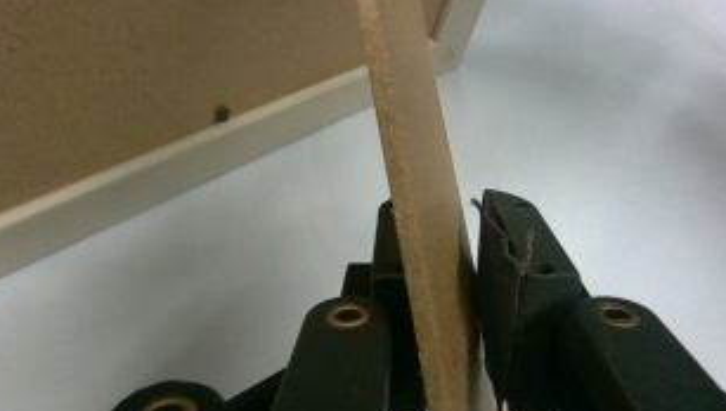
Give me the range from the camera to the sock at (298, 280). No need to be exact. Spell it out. no sock visible
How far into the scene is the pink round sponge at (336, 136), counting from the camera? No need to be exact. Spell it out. not in view
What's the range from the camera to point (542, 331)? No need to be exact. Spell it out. seventy-five millimetres
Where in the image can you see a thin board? (407, 114)
